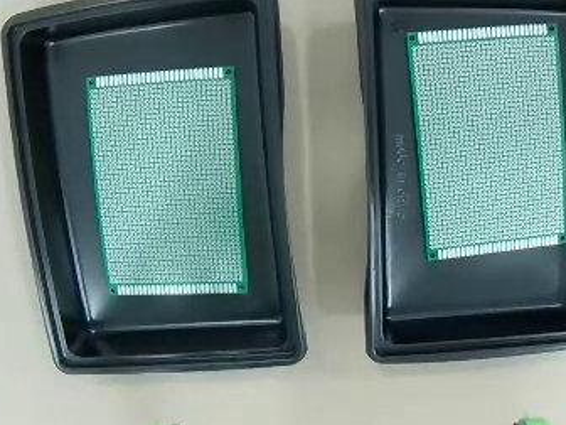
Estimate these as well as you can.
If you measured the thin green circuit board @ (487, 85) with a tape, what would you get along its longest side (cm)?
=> About 12.1 centimetres
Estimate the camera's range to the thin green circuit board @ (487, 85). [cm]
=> About 29.9 centimetres
